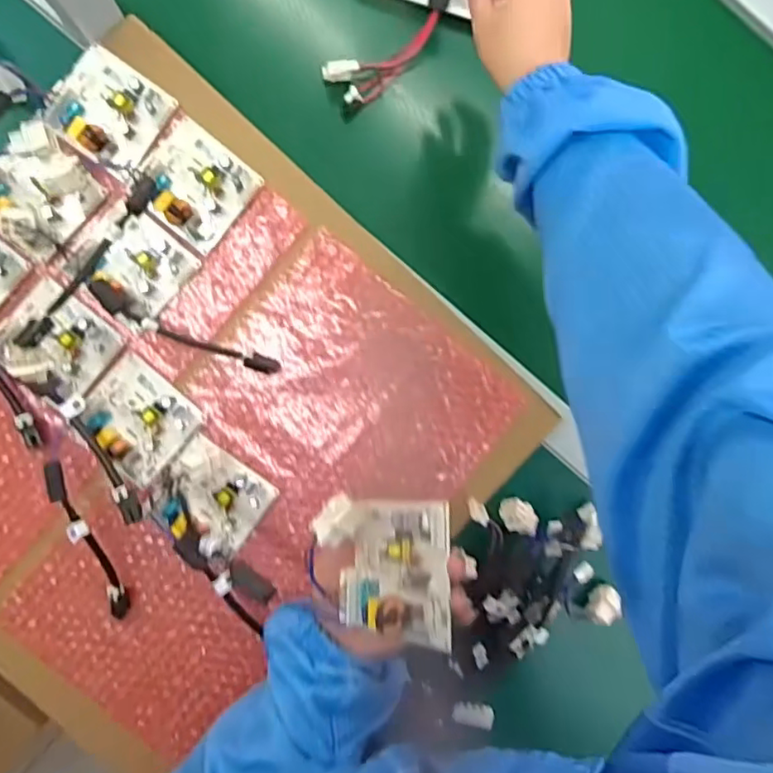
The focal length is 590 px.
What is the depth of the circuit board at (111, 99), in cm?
50.8
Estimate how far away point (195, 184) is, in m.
0.499
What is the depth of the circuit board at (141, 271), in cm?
51.1
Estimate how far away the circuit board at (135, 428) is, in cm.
50.7
